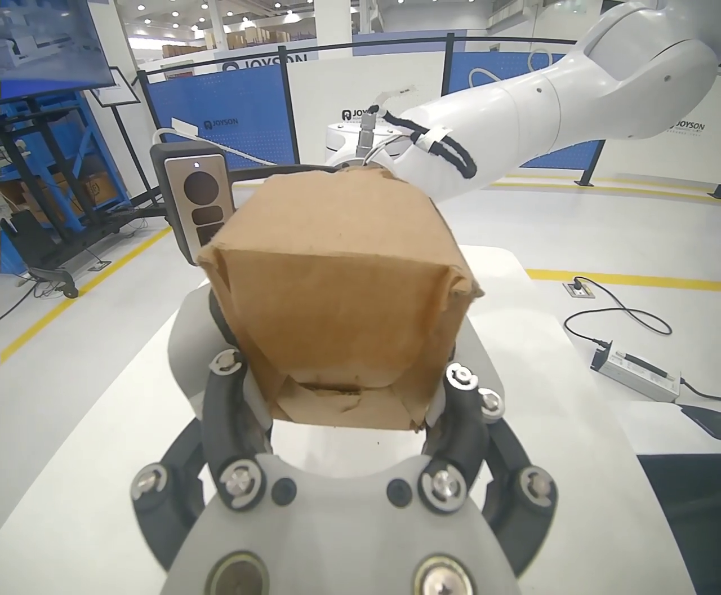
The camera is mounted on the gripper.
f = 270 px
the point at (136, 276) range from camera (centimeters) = 164
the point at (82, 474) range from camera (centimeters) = 24
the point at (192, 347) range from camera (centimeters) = 9
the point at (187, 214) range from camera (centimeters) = 15
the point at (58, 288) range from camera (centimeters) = 147
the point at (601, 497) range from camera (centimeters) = 21
